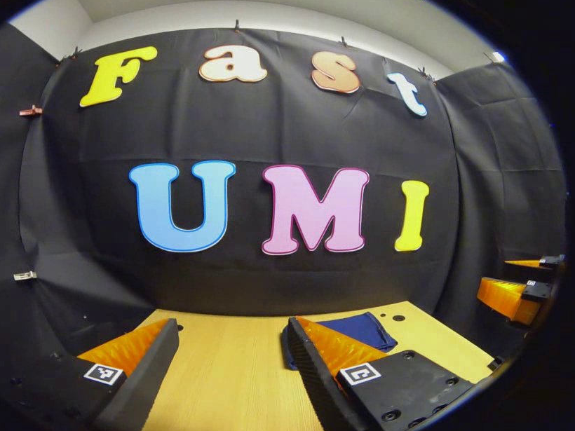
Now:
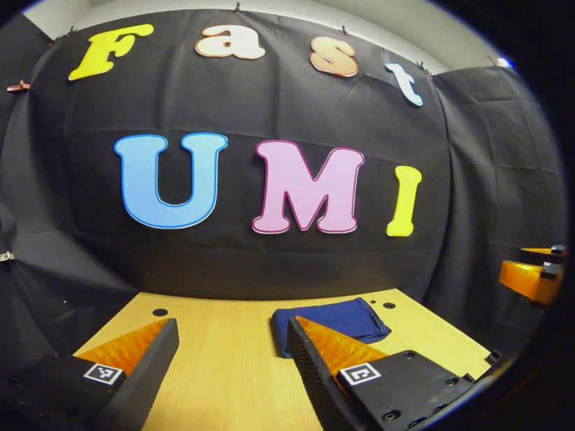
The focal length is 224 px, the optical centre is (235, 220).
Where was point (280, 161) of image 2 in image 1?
[287, 185]
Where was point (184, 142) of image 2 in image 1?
[195, 170]
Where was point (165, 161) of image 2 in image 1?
[178, 189]
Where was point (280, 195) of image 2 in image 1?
[288, 218]
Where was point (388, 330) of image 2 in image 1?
[394, 342]
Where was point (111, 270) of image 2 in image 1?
[130, 289]
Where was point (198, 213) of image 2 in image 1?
[210, 237]
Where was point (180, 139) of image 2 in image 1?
[191, 167]
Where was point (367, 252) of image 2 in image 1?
[376, 267]
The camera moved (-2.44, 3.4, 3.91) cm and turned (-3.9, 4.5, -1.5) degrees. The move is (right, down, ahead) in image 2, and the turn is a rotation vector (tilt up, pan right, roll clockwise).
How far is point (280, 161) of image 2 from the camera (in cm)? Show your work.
Same point in image 1: (287, 185)
Lens distortion: too large to triangulate
Estimated depth ≈ 66.9 cm
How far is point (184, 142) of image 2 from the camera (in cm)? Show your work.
Same point in image 1: (195, 170)
Lens distortion: too large to triangulate
Estimated depth ≈ 64.4 cm
